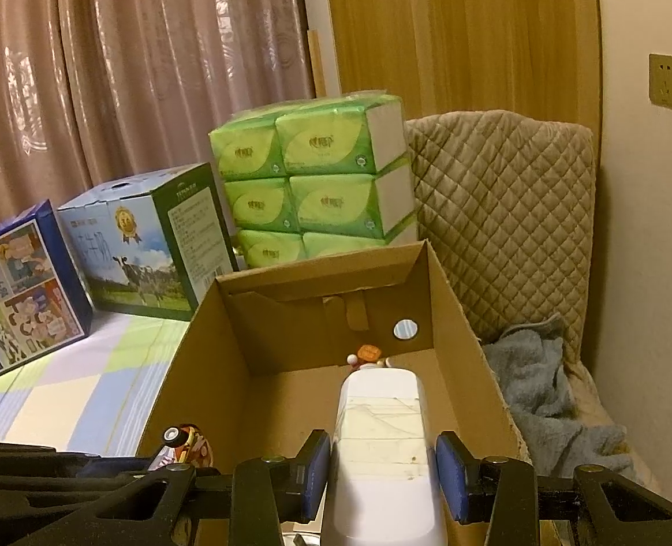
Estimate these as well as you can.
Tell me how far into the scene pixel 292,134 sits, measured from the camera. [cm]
52.1
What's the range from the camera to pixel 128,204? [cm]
53.6
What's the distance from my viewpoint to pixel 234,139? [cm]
57.3
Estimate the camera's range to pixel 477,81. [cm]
66.4
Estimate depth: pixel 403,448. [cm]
12.9
